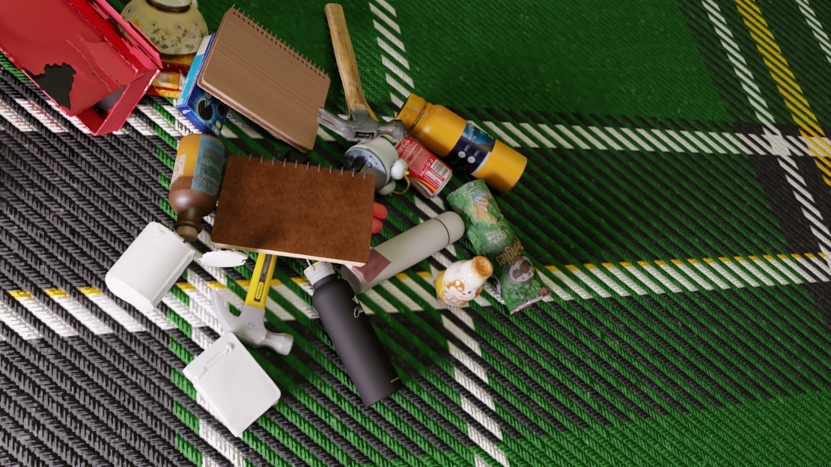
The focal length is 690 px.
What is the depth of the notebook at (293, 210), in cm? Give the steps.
Opposite edges: (218, 199), (372, 221)
Actual span across the line of sight ≈ 23.1 cm
Span in pixels = sqrt((372 - 218)^2 + (221 - 199)^2) = 156 px
Distance = focal length * actual span / span in pixels = 690 * 23.1 / 156 = 102.2 cm
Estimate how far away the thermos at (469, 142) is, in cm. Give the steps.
Opposite edges: (402, 106), (520, 178)
Actual span across the line of sight ≈ 24.1 cm
Span in pixels = sqrt((520 - 402)^2 + (178 - 106)^2) = 138 px
Distance = focal length * actual span / span in pixels = 690 * 24.1 / 138 = 120.5 cm
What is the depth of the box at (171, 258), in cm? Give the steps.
Opposite edges: (130, 304), (237, 251)
Actual span across the line of sight ≈ 15.8 cm
Span in pixels = sqrt((237 - 130)^2 + (304 - 251)^2) = 119 px
Distance = focal length * actual span / span in pixels = 690 * 15.8 / 119 = 91.6 cm
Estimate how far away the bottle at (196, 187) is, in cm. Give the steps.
Opposite edges: (204, 134), (184, 240)
Actual span across the line of sight ≈ 15.5 cm
Span in pixels = sqrt((204 - 184)^2 + (240 - 134)^2) = 108 px
Distance = focal length * actual span / span in pixels = 690 * 15.5 / 108 = 99.0 cm
